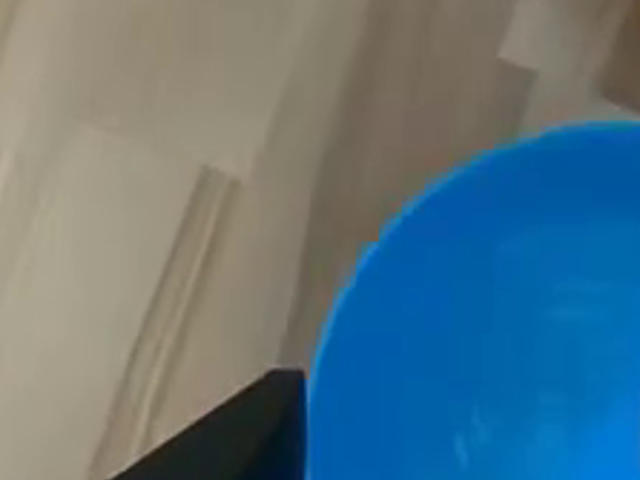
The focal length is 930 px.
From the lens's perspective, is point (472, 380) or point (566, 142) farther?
point (472, 380)

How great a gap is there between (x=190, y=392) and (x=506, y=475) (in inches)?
2.98

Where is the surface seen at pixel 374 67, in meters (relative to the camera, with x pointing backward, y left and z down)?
(-0.220, -0.013, -0.040)

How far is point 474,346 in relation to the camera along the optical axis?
204 millimetres

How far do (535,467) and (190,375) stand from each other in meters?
0.083

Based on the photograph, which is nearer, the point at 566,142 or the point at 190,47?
the point at 566,142

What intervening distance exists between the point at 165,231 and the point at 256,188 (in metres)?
0.024

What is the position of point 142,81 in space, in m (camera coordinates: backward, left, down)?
(-0.222, 0.041, -0.037)

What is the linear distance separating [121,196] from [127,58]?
1.27 inches

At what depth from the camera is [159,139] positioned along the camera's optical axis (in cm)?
22.2

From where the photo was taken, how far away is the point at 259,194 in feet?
0.724

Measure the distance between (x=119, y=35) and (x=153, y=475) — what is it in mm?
164

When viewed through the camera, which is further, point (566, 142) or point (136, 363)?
point (136, 363)

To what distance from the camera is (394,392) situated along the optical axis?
193mm

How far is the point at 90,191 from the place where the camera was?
0.223 meters

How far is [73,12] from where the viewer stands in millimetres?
223

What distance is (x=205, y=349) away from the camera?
22.1 cm

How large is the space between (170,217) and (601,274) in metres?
0.100

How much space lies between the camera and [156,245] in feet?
0.728

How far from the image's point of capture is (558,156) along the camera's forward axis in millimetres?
181

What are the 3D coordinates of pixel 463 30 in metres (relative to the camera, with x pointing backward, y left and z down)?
(-0.219, -0.034, -0.049)
